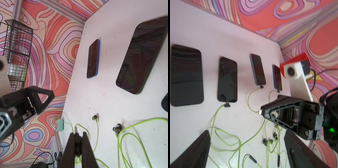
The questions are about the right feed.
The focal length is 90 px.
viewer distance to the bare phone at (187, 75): 24.0 cm.
